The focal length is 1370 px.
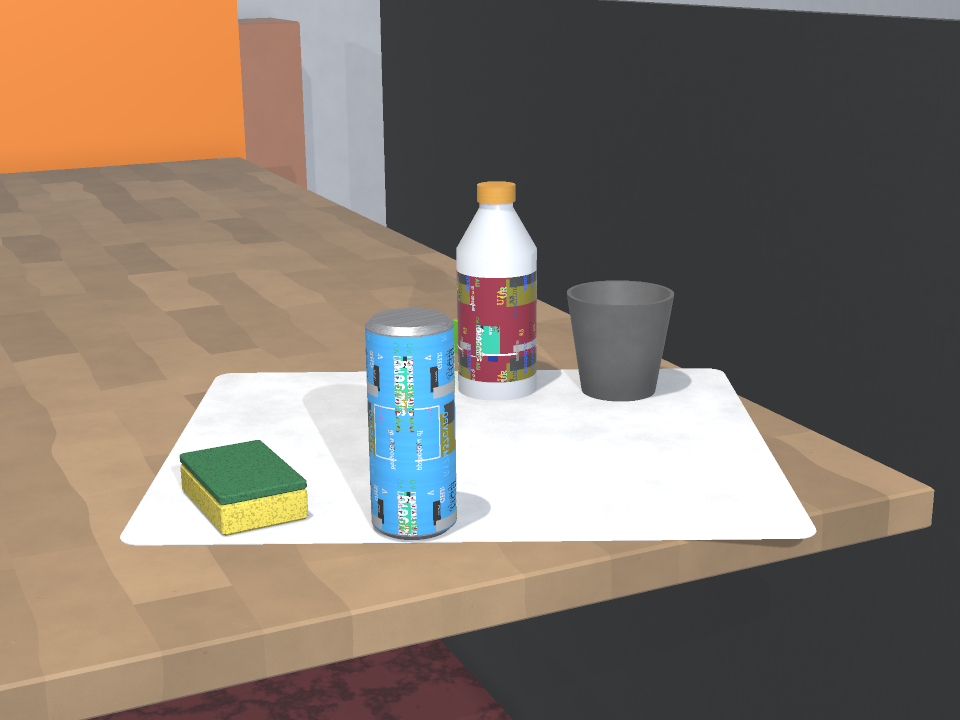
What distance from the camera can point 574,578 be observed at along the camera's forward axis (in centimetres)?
80.4

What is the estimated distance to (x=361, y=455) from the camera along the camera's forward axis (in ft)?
3.198

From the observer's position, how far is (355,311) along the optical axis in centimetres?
136.5

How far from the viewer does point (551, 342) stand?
4.107 feet

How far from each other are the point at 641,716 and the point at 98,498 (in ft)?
3.867

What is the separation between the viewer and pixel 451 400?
0.822m

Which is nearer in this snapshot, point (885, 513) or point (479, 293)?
point (885, 513)

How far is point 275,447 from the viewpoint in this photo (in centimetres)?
99.2

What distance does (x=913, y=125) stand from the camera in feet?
4.177

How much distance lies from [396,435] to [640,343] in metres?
0.313

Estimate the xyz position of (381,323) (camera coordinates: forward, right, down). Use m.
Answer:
(0.804, -0.058, -0.021)

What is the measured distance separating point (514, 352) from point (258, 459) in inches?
10.39

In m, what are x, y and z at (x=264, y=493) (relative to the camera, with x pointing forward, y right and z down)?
(0.846, -0.133, 0.082)

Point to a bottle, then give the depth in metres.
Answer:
(496, 300), 1.067 metres

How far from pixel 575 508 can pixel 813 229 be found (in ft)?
2.159

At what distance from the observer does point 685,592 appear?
1.754 meters

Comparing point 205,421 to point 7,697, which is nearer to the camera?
point 7,697

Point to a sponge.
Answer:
[243, 487]

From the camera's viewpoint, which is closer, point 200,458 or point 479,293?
point 200,458
